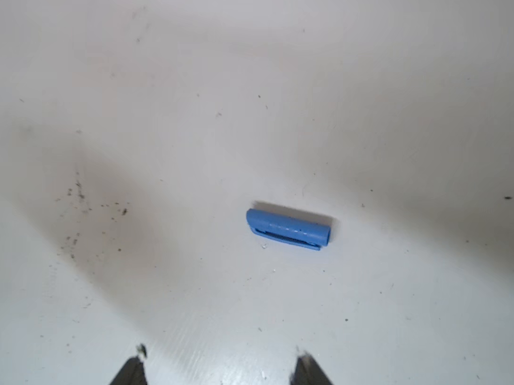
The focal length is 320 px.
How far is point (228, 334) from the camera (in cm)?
23.1
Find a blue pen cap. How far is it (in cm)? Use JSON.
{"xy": [287, 230], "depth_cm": 21.3}
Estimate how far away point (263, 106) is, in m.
0.25
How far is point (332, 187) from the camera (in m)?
0.21
